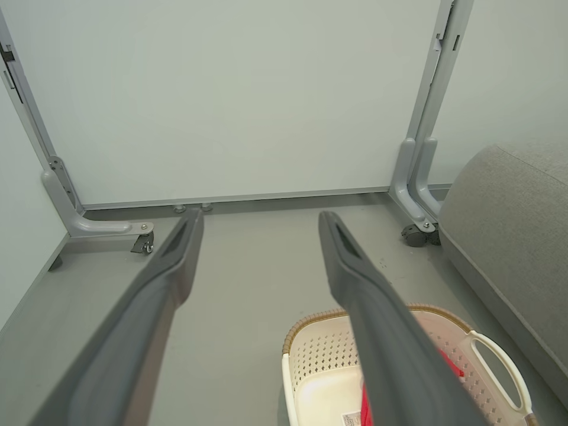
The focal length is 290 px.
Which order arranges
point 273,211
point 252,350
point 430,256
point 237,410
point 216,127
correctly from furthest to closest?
point 273,211
point 430,256
point 216,127
point 252,350
point 237,410

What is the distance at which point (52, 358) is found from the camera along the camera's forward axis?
0.520m

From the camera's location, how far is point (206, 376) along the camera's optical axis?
526 mm

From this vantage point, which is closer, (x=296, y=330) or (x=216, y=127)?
(x=296, y=330)

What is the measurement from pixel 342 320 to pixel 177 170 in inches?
22.26

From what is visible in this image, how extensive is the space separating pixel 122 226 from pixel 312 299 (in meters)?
0.513

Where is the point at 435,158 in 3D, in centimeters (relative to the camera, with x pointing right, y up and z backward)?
(45.1, 16.3, -90.8)

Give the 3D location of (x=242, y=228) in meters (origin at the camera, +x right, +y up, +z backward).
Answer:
(-0.123, -0.046, -0.859)

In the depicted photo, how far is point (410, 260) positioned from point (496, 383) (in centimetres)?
39.1

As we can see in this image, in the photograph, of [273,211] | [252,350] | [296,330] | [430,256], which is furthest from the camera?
[273,211]

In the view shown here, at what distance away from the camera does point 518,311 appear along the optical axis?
1.745 ft

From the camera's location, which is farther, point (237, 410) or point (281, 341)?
point (281, 341)

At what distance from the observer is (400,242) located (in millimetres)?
846

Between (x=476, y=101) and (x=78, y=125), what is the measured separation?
104.5cm

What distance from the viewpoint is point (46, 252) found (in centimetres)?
59.5

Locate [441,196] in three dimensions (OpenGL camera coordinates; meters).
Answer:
(0.483, 0.053, -0.941)

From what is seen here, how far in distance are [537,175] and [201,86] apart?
680 millimetres

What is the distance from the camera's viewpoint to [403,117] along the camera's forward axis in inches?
31.83

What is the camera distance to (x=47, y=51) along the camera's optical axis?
0.549 meters

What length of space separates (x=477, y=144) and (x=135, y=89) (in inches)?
37.77

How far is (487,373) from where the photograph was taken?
1.409 ft

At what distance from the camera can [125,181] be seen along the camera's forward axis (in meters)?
0.765

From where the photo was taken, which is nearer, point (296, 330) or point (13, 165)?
point (296, 330)
